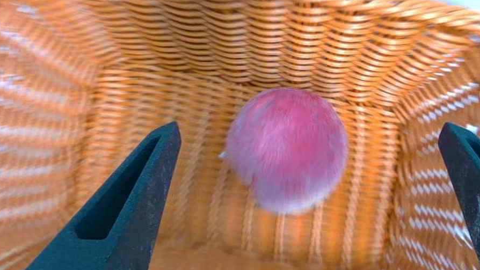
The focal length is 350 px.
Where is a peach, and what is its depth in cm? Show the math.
Position in the image: (287, 150)
Edge pixels: (251, 99), (327, 196)
Size in the image = sqrt((327 - 251)^2 + (196 - 99)^2) = 123 px
Actual size ≈ 7.1 cm
Depth = focal length * actual size / size in the image = 350 * 7.1 / 123 = 20.2 cm
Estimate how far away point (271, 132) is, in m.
0.189
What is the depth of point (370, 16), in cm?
19.1
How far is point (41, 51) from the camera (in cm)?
21.0
